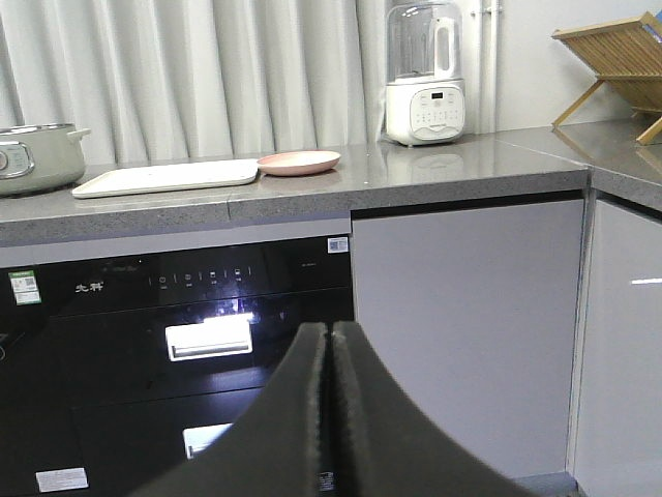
**What's the distance from my viewpoint to the point at (455, 103)?
(A) 83 centimeters (B) 135 centimeters (C) 218 centimeters**
B

**The point at (236, 403) is how far from the camera?
(A) 108 centimeters (B) 54 centimeters (C) 38 centimeters (D) 77 centimeters**
A

**At what distance from the camera does the point at (136, 322) appear?
(A) 47 centimeters (B) 101 centimeters**
B

**What's the range from the camera to the point at (404, 431)?
(A) 4 centimeters (B) 14 centimeters (C) 7 centimeters**
C

